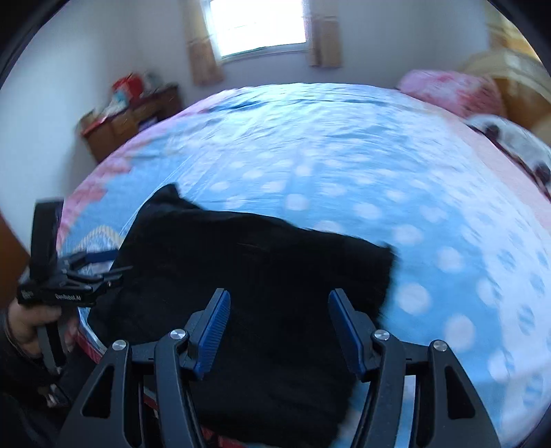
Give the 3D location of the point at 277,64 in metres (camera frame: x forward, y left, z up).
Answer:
(1.662, -0.004, 1.798)

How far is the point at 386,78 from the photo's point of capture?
57.83 inches

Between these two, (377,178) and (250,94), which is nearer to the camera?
(377,178)

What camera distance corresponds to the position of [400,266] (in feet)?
0.574

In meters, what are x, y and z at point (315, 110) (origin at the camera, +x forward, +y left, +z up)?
(0.560, -0.119, 0.391)

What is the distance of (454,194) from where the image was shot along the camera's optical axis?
0.226 metres

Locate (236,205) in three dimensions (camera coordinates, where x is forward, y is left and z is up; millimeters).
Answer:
(279, 55, 43)

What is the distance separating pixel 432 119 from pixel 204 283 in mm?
806

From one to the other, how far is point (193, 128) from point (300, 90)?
615 millimetres

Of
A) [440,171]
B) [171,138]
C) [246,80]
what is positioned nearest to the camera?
[440,171]

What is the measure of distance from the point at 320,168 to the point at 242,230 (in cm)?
19.0

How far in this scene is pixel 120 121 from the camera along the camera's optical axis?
4.310 feet

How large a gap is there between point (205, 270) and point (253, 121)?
0.519 m

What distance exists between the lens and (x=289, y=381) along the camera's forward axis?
0.378 ft

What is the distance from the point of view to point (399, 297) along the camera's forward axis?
6.05 inches

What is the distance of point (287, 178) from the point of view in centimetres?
30.4

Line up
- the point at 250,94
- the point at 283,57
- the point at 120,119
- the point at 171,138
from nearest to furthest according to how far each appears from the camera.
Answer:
the point at 171,138 → the point at 250,94 → the point at 120,119 → the point at 283,57

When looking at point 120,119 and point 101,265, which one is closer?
point 101,265

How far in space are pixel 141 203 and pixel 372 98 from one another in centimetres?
90.8

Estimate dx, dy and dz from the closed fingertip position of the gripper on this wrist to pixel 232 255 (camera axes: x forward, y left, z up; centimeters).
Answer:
(4.9, 3.9, 2.1)

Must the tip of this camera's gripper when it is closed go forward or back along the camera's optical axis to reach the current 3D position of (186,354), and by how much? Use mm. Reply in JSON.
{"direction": "back", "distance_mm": 65}

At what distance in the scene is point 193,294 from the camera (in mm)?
167

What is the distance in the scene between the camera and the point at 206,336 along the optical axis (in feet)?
0.241

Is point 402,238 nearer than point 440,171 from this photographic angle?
Yes

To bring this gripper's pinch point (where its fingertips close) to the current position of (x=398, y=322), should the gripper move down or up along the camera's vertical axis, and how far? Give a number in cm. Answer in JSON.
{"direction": "down", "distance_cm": 3.2}

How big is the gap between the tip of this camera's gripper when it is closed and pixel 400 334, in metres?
0.103

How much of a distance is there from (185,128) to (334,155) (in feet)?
1.853
